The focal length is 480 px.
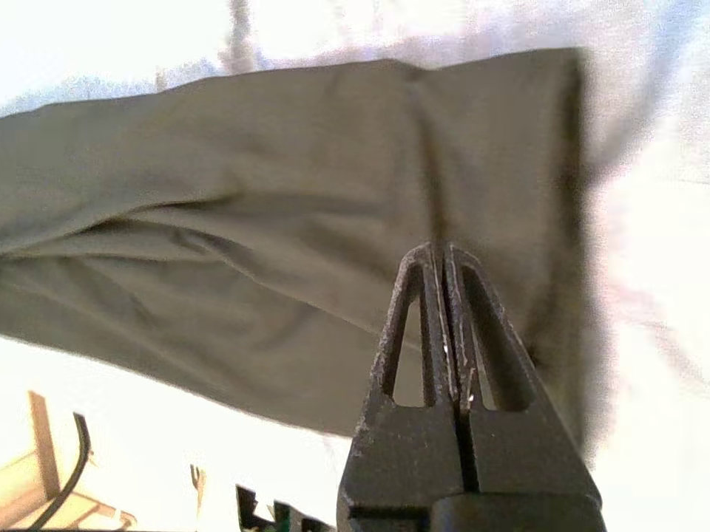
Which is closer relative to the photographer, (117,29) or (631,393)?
(631,393)

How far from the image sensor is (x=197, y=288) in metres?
0.31

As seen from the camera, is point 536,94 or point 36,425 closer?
point 536,94

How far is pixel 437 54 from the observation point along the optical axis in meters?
0.22

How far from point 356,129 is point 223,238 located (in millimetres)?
101

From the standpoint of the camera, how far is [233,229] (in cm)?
27.3

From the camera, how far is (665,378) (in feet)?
0.68

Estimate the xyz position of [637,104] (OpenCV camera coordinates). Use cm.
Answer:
(11.5, -6.6, 18.5)

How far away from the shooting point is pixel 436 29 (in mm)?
220

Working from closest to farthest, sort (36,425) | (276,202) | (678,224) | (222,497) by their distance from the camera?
(678,224)
(276,202)
(222,497)
(36,425)

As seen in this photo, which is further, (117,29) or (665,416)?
(117,29)

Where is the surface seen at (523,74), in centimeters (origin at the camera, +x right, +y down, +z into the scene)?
(7.2, -8.1, 19.7)

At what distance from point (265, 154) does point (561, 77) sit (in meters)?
0.15

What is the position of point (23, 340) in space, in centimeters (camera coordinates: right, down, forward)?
(-26.8, 6.0, 41.0)

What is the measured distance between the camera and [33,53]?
332 millimetres

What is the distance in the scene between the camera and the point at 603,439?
0.23 meters

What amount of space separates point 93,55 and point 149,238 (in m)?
0.12

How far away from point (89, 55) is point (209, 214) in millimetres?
137

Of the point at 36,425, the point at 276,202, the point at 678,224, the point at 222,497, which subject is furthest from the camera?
the point at 36,425

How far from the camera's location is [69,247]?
0.34 m

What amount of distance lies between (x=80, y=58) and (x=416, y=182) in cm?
24.0

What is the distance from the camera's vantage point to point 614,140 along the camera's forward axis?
192 mm

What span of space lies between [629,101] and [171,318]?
0.29m
